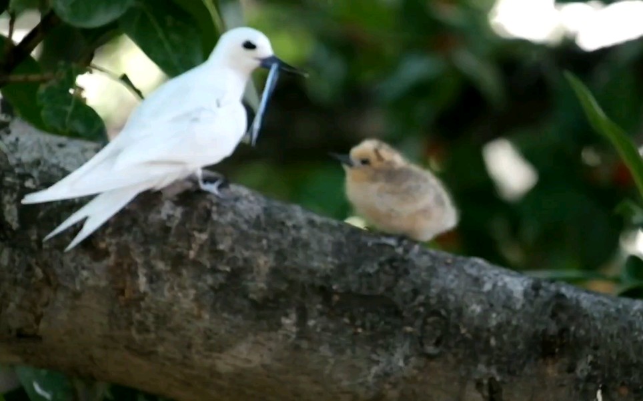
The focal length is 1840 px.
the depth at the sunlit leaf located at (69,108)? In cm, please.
That's 162.9 cm.

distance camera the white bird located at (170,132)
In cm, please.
Roughly 141.2 cm.

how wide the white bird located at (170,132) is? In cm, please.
I'd say 9.2 cm.

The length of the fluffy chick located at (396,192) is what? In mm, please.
It's about 137 mm long.

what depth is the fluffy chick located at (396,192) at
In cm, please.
About 179.1 cm from the camera.

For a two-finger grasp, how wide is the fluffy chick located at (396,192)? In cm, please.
Around 7.2 cm, I'd say.

